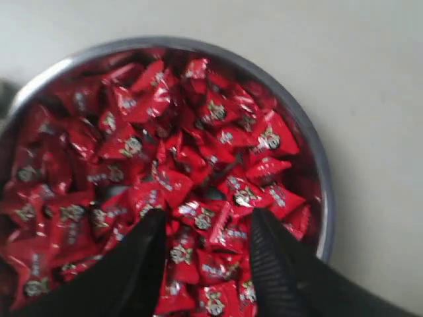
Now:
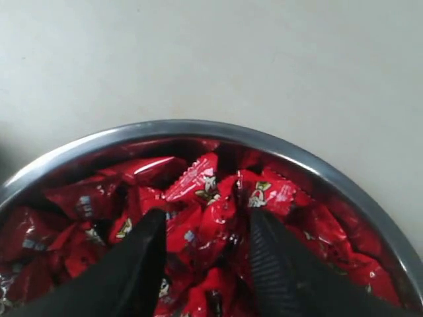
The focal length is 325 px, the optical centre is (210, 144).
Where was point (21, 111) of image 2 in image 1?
[26, 56]
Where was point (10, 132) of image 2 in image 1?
[20, 71]
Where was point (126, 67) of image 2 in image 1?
[96, 18]
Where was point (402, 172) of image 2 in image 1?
[294, 63]
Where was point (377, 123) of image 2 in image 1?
[272, 33]
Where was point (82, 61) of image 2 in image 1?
[65, 17]
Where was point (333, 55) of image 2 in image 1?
out of view
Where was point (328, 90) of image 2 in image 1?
[237, 16]
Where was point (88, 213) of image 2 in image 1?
[80, 106]
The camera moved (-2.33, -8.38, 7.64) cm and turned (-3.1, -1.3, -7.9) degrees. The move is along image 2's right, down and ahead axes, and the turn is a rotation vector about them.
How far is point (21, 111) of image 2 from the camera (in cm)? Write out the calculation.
In image 1: (26, 56)
Lens distortion: small
Without the rotation = (26, 56) rotated by (3.1, 1.3, 7.9) degrees = (47, 14)
Parallax in y = 14 - 111 = -97 px
Pixels from centre = 14 - 144 = -130 px
Depth = (focal length * move down - pixels from centre * move ahead) / parallax = (325 * (-8.38) - (-130) * 7.64) / (-97) = (-2723.5 - (-993.2)) / (-97) = -1730.3 / (-97) = 17.8 cm
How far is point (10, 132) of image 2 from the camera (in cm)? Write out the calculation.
In image 1: (20, 71)
Lens distortion: small
Without the rotation = (20, 71) rotated by (3.1, 1.3, 7.9) degrees = (40, 28)
Parallax in y = 28 - 132 = -104 px
Pixels from centre = 28 - 144 = -116 px
Depth = (focal length * move down - pixels from centre * move ahead) / parallax = (325 * (-8.38) - (-116) * 7.64) / (-104) = (-2723.5 - (-886.24)) / (-104) = -1837.26 / (-104) = 17.7 cm
